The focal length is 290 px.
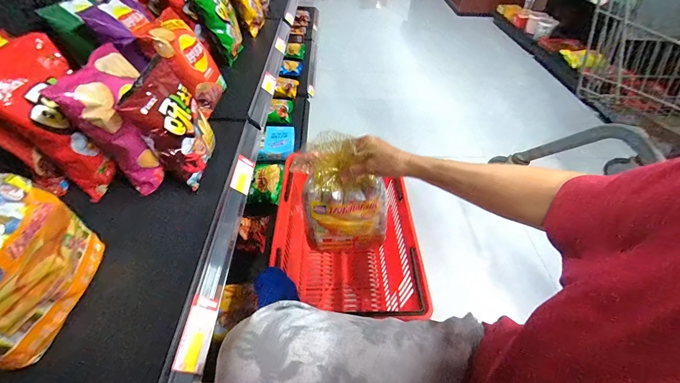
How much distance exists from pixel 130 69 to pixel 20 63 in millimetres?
136

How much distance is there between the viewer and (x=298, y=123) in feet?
4.156

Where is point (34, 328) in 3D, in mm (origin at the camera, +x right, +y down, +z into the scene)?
(-352, 158, 340)

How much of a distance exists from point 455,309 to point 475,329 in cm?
56.1

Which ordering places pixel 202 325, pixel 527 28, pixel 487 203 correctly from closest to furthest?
pixel 202 325, pixel 487 203, pixel 527 28

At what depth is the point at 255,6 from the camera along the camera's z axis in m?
0.981

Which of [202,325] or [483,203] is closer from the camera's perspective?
[202,325]

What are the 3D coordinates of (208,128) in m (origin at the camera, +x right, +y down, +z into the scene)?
(-0.252, -0.120, 0.564)

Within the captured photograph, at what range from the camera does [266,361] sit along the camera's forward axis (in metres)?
0.306

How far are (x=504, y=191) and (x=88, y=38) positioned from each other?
80.2 centimetres

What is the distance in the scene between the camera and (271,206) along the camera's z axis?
927mm

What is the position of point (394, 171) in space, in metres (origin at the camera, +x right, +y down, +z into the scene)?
(0.092, -0.033, 0.497)

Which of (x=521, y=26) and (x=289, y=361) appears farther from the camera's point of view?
(x=521, y=26)

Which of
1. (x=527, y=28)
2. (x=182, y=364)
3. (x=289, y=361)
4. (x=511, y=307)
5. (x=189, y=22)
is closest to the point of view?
(x=289, y=361)

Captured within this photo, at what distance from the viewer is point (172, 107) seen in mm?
478

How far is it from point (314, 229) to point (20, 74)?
0.518 meters

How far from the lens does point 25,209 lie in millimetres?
305

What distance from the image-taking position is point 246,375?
0.298 metres

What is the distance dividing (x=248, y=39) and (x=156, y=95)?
65.9 cm

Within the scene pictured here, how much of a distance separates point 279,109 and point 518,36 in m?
1.425

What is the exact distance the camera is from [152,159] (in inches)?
19.90

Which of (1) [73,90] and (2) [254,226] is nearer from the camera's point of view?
(1) [73,90]

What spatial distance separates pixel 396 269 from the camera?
30.42 inches
